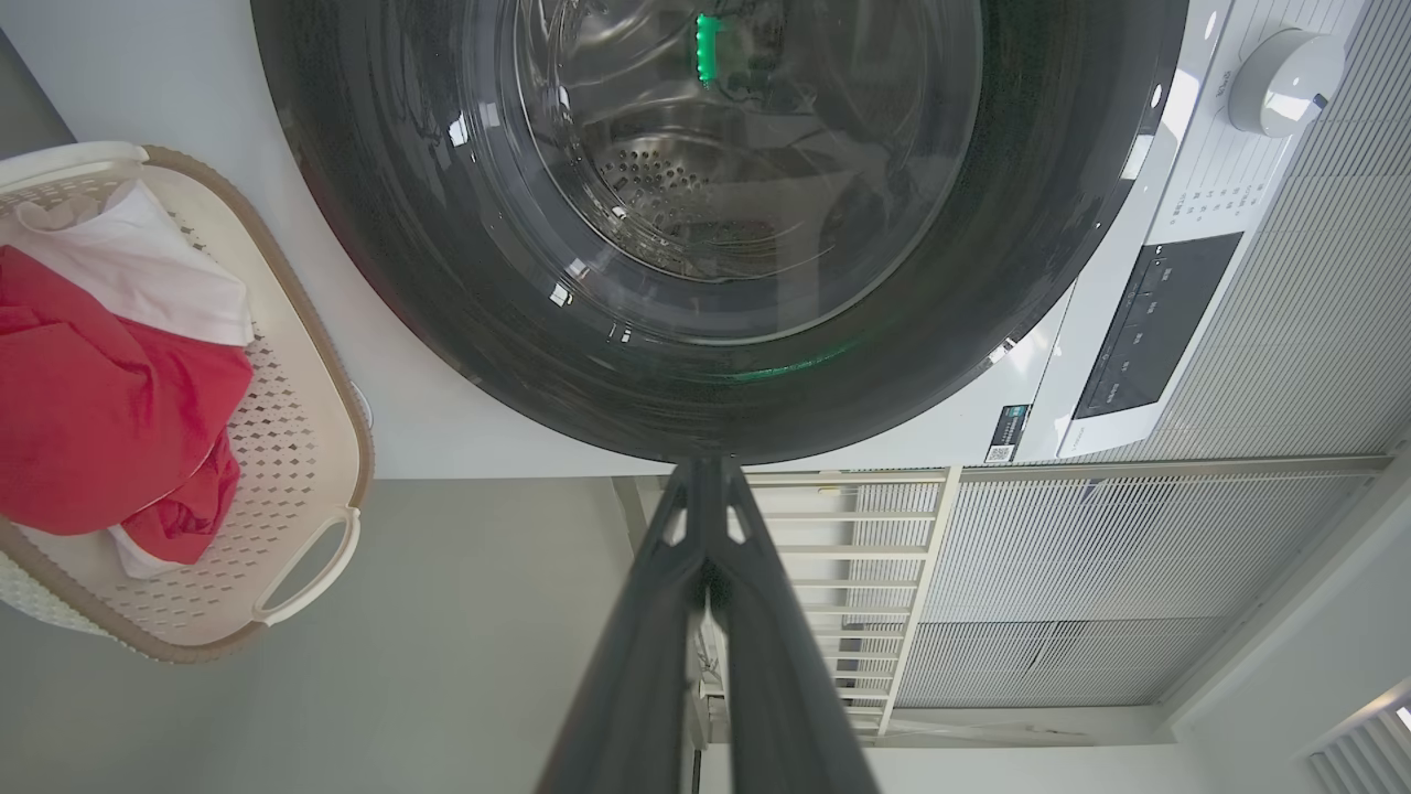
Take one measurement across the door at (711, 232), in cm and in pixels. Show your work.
Real size ≈ 46.7 cm
Opposite edges: (335, 232), (1105, 232)
Size in pixels = 1105 - 335 = 770 px
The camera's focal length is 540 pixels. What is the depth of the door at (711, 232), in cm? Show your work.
Distance = focal length * real size / size in pixels = 540 * 46.7 / 770 = 32.8 cm
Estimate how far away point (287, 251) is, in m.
0.386
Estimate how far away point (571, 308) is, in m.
0.388
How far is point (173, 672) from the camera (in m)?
0.409
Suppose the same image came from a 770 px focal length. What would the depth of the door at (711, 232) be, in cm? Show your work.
Distance = focal length * real size / size in pixels = 770 * 46.7 / 770 = 46.7 cm
